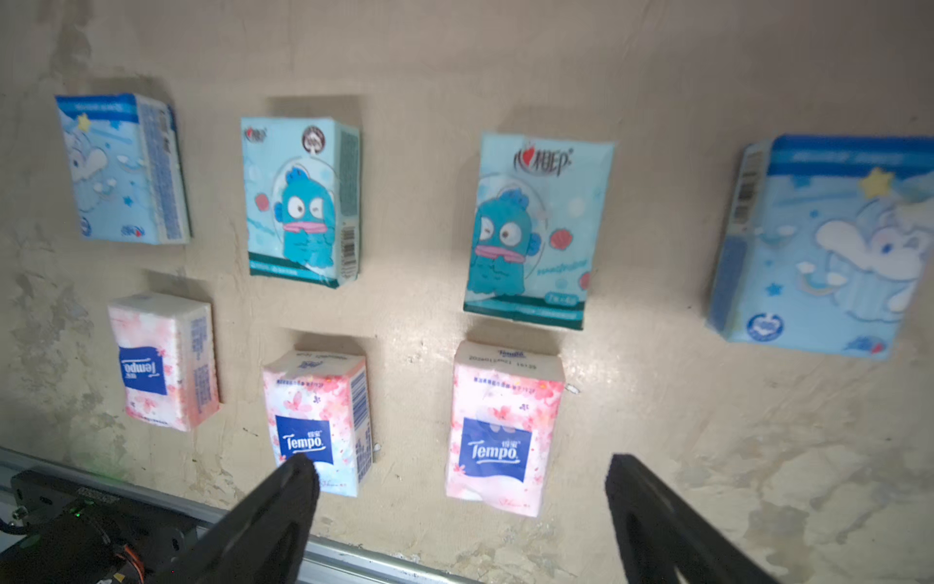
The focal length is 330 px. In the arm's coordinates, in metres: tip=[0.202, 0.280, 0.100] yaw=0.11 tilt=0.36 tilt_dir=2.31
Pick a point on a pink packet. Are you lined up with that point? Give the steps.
Pink packet: pixel (507, 384)
Going straight down, the gripper lands at: (492, 379)
Error right in the image ~ 0.007 m
Error up in the image ~ -0.002 m
Image right, in the arm's axes = (cos(yaw), sin(yaw)) = (cos(0.11), sin(0.11)) = (0.994, 0.110)
Image up, in the arm's axes = (-sin(yaw), cos(yaw)) = (-0.110, 0.994)
Move = error right * image right + error up * image up = 0.007 * (0.994, 0.110) + (-0.002) * (-0.110, 0.994) = (0.007, -0.001) m
Goal = tip + move = (0.202, 0.280) + (0.007, -0.001) = (0.209, 0.279) m
Length of the move = sqrt(0.007**2 + (-0.001)**2) = 0.007 m
Lined up (within 0.02 m)? 0.007 < 0.02, so yes
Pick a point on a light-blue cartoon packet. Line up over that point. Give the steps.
Light-blue cartoon packet: pixel (543, 179)
Going straight down, the gripper lands at: (492, 379)
Error right in the image ~ 0.019 m
Error up in the image ~ 0.083 m
Image right, in the arm's axes = (cos(yaw), sin(yaw)) = (cos(0.11), sin(0.11)) = (0.994, 0.110)
Image up, in the arm's axes = (-sin(yaw), cos(yaw)) = (-0.110, 0.994)
Move = error right * image right + error up * image up = 0.019 * (0.994, 0.110) + 0.083 * (-0.110, 0.994) = (0.010, 0.085) m
Goal = tip + move = (0.202, 0.280) + (0.010, 0.085) = (0.212, 0.365) m
Length of the move = sqrt(0.010**2 + 0.085**2) = 0.086 m
Lined up before moving (within 0.02 m)? 0.086 >= 0.02, so no
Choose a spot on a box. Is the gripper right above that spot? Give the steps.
Box: pixel (825, 250)
Going straight down, the gripper lands at: (492, 379)
Error right in the image ~ 0.118 m
Error up in the image ~ 0.059 m
Image right, in the arm's axes = (cos(yaw), sin(yaw)) = (cos(0.11), sin(0.11)) = (0.994, 0.110)
Image up, in the arm's axes = (-sin(yaw), cos(yaw)) = (-0.110, 0.994)
Move = error right * image right + error up * image up = 0.118 * (0.994, 0.110) + 0.059 * (-0.110, 0.994) = (0.111, 0.072) m
Goal = tip + move = (0.202, 0.280) + (0.111, 0.072) = (0.313, 0.352) m
Length of the move = sqrt(0.111**2 + 0.072**2) = 0.132 m
Lined up (within 0.02 m)? 0.132 >= 0.02, so no
